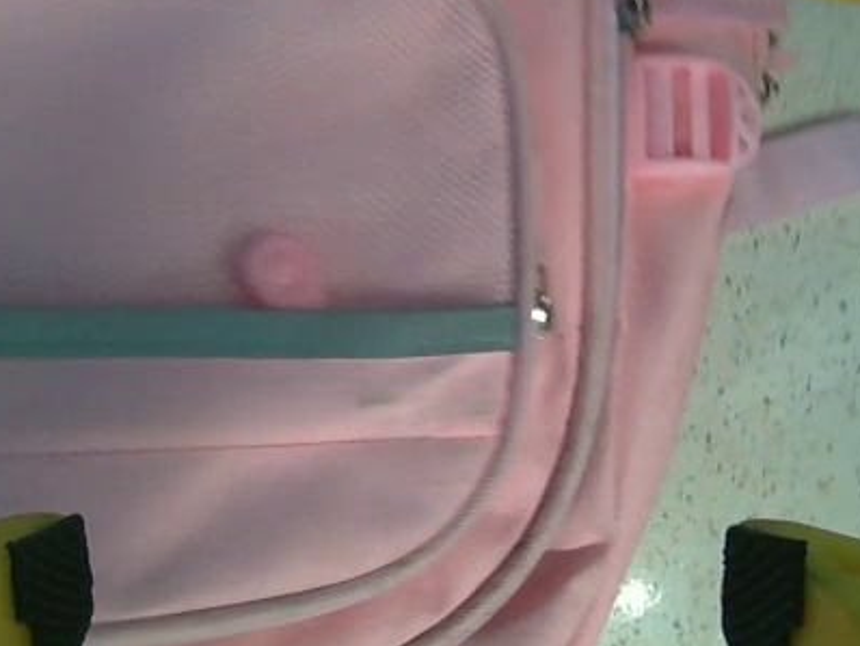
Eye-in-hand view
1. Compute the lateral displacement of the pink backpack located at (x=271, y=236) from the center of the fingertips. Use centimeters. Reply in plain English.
It comes to 2.7cm to the left.
